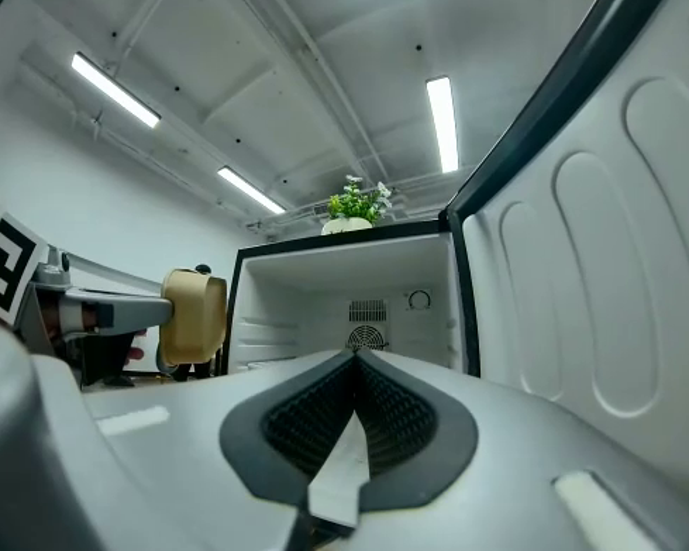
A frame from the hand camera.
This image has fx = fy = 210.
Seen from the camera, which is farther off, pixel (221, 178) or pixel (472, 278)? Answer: pixel (221, 178)
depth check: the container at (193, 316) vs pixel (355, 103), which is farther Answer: pixel (355, 103)
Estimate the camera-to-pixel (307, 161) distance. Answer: 9.9 feet
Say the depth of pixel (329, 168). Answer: 10.4 feet
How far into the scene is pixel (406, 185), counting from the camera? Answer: 9.5 feet
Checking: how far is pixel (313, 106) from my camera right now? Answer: 6.4 feet
